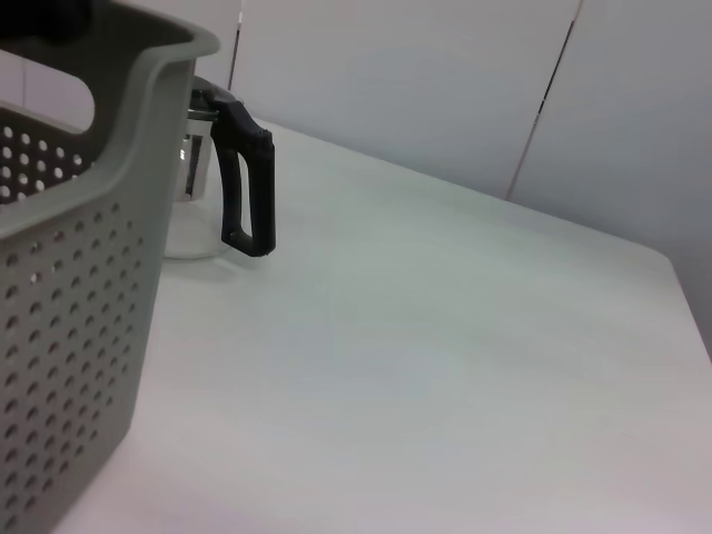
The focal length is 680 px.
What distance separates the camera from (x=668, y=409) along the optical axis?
1.592ft

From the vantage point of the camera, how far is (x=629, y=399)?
485 millimetres

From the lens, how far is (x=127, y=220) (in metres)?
0.242

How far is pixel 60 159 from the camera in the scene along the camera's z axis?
12.62 inches

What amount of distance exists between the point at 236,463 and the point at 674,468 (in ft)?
0.897

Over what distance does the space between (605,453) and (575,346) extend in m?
0.129

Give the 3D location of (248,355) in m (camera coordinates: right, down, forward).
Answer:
(-0.062, 0.052, 0.421)

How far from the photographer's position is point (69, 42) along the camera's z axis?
0.975 ft

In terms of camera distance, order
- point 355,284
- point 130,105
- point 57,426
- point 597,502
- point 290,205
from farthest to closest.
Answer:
1. point 290,205
2. point 355,284
3. point 597,502
4. point 57,426
5. point 130,105

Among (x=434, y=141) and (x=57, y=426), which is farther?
(x=434, y=141)

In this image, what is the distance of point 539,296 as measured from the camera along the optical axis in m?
0.606

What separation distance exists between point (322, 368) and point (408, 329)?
3.76 inches

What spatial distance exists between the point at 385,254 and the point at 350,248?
3.2cm

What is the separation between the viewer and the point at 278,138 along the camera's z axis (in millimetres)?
841

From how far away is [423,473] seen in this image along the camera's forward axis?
0.365 metres

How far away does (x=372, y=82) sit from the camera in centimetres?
84.8

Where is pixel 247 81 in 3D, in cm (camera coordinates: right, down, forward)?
(-13.1, -24.7, 88.5)

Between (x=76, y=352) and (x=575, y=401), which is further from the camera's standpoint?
(x=575, y=401)

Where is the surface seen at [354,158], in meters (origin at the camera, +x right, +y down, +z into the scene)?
(0.007, -0.141, 0.846)

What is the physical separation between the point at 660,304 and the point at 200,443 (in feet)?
1.616

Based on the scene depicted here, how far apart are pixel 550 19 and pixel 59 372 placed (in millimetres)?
709

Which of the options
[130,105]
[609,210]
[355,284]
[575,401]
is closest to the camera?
[130,105]

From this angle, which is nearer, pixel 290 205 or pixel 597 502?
pixel 597 502
